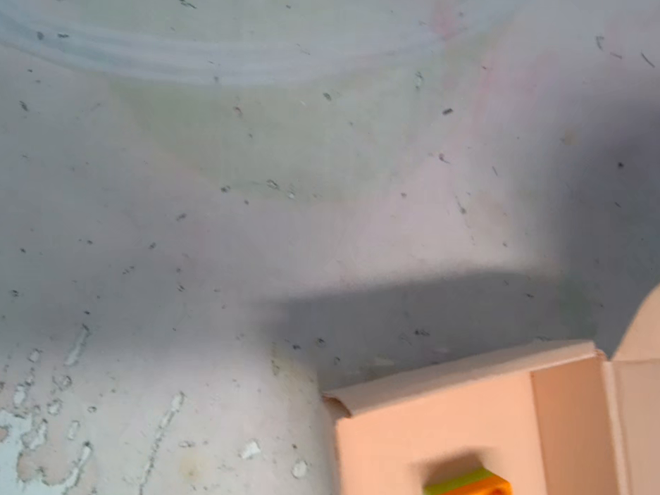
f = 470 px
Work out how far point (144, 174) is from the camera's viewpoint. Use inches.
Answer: Approximately 8.4 inches
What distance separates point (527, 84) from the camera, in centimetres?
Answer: Approximately 26.9 centimetres
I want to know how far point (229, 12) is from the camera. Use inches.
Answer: Approximately 9.4 inches
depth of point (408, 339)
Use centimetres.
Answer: Approximately 22.3 centimetres
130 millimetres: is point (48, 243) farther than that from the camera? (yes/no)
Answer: Yes
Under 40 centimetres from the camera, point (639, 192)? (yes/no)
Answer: Yes
